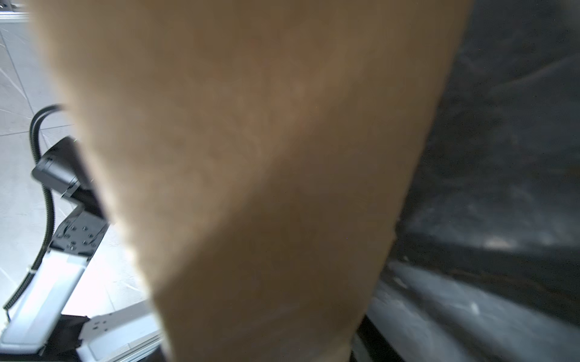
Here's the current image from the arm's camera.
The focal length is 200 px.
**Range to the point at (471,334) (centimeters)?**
6.8 cm

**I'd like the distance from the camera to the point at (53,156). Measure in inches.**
11.5 in

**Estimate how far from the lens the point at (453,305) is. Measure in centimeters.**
7.1 cm

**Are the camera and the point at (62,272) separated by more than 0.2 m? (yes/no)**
yes

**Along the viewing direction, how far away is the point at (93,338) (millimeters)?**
377 mm

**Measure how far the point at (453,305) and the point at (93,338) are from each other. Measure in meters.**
0.558 m

